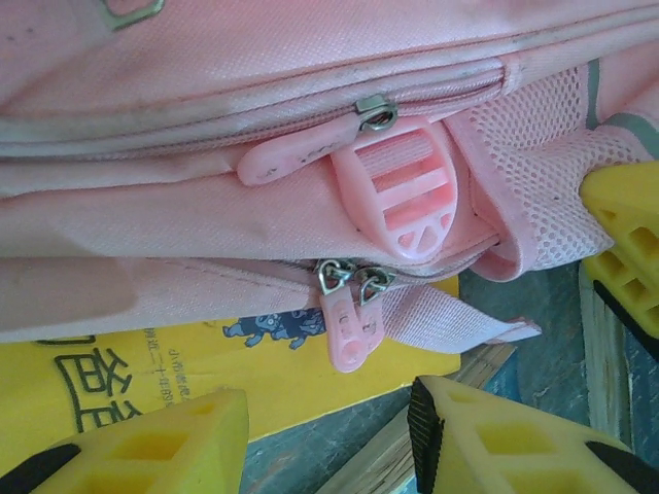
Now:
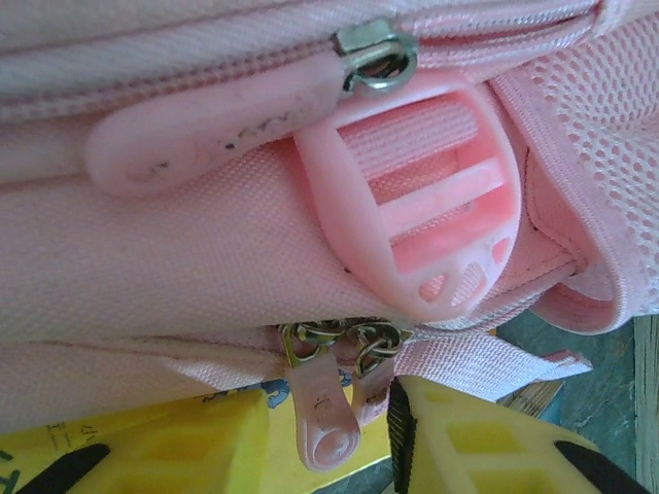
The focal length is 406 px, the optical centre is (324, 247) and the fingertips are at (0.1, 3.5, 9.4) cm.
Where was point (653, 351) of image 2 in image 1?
[596, 334]
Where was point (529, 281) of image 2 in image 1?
[470, 247]
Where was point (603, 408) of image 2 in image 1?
[559, 381]
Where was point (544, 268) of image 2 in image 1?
[479, 239]
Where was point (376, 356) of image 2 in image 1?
[372, 289]
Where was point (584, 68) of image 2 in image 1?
[502, 111]
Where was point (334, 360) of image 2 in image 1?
[349, 290]
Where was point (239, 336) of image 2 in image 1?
[293, 274]
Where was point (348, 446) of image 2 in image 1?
[360, 355]
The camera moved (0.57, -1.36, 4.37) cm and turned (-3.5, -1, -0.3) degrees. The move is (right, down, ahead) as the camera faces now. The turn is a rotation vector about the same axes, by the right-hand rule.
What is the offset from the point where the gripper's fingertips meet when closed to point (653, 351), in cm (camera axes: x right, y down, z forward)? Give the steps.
In image 1: (596, 334)
Lens distortion: small
With the camera's turn undone = (596, 334) rotated by (3.5, 1, 0.3) degrees = (603, 311)
Disparity in x = 603 − 653 = -50 px
Pixels from centre = 603 − 324 = 279 px
Depth = (focal length × move right − pixels from centre × move ahead) ÷ disparity = (406 × 0.57 − 279 × 4.37) ÷ (-50) = (231.42 − 1219.23) ÷ (-50) = -987.81 ÷ (-50) = 19.8 cm
Right of the camera ≈ 16.2 cm
Down from the camera ≈ 5.1 cm
Offset = (right, down, depth) − fingertips = (16.2, 5.1, 19.8) − (0.1, 3.5, 9.4) = (16.1, 1.6, 10.4) cm
Between the fingers? no
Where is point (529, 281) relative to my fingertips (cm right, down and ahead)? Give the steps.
In image 1: (470, 247)
Lens distortion: small
With the camera's turn undone = (470, 247) rotated by (3.5, 1, 0.3) degrees = (478, 223)
Disparity in y = 223 − 281 = -58 px
Pixels from centre = 223 − 247 = -24 px
Depth = (focal length × move down − pixels from centre × move ahead) ÷ disparity = (406 × (-1.36) − (-24) × 4.37) ÷ (-58) = (-552.16 − (-104.88)) ÷ (-58) = -447.28 ÷ (-58) = 7.7 cm
Right of the camera = (x − centre x) × depth ÷ focal length = (529 − 324) × 7.7 ÷ 406 = 3.9 cm
Down from the camera = (y − centre y) × depth ÷ focal length = (281 − 247) × 7.7 ÷ 406 = 0.6 cm
Offset = (right, down, depth) − fingertips = (3.9, 0.6, 7.7) − (0.1, 3.5, 9.4) = (3.8, -2.9, -1.7) cm
Between the fingers? no
